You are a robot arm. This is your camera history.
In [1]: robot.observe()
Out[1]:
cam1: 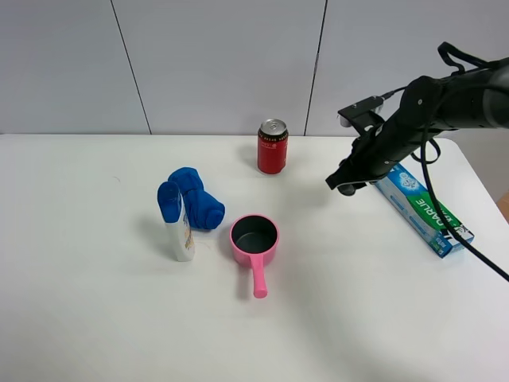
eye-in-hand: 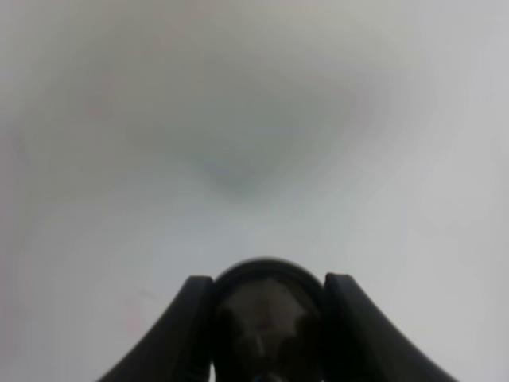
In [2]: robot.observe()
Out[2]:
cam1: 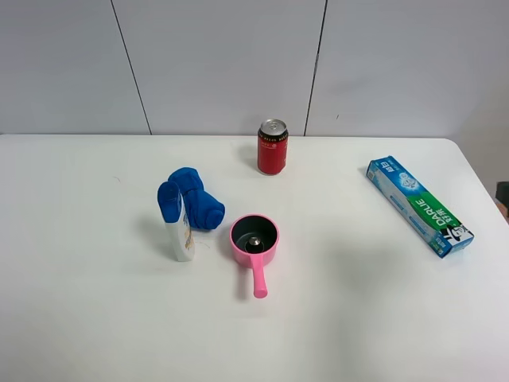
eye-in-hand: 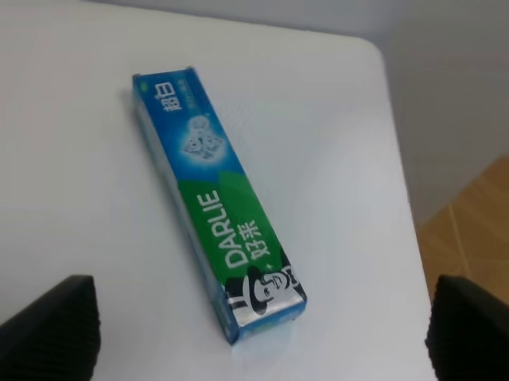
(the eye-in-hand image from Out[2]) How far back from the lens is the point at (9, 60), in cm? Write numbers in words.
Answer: Forty-six centimetres.
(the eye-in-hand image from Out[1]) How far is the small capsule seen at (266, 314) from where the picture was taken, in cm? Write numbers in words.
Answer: Ten centimetres.
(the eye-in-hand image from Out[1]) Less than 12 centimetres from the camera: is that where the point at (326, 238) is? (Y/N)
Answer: N.
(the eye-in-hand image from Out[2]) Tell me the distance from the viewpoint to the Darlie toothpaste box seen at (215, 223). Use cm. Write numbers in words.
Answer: Thirty-six centimetres.
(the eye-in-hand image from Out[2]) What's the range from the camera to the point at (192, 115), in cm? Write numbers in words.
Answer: Forty centimetres.
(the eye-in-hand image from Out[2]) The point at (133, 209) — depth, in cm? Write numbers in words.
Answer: Forty centimetres.
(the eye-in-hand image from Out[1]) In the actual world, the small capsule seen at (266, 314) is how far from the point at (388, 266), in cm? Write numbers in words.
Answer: Twelve centimetres.
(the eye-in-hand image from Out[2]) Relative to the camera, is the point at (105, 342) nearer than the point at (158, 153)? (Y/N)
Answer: Y.
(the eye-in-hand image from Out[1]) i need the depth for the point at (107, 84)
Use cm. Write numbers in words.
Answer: Twenty centimetres.
